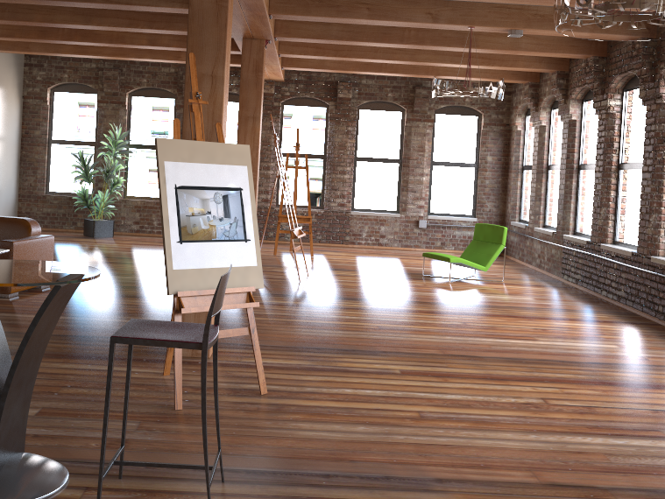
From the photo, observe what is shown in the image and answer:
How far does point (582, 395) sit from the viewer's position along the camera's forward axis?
17.7 feet

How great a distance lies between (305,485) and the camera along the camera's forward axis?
141 inches

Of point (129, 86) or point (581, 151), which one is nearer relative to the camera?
point (581, 151)

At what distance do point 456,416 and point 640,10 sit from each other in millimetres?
2510

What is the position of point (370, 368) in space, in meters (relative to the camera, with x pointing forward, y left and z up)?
(5.74, -0.27, -0.87)

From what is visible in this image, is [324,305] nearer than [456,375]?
No

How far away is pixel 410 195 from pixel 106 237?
574 cm

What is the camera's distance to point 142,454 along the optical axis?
12.6ft

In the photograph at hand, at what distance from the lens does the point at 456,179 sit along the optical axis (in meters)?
15.1

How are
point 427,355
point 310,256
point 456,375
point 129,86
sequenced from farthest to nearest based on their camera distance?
point 129,86, point 310,256, point 427,355, point 456,375

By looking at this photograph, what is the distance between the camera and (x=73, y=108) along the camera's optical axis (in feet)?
48.3

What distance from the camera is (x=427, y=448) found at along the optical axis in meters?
4.16

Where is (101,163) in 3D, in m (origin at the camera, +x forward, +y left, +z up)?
(14.69, 4.42, 1.65)

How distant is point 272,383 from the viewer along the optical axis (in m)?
5.22

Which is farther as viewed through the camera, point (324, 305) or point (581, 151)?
point (581, 151)

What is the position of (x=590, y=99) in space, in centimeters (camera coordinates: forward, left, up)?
(1117, -374, 218)

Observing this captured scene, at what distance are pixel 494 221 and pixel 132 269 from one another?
758cm

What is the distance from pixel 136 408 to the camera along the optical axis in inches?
178

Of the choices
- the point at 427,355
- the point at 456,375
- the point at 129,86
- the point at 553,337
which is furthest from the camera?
the point at 129,86

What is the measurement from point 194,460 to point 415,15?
607cm

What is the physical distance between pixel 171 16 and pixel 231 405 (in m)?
6.58

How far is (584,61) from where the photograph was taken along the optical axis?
1079 cm

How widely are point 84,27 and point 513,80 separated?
6.96m
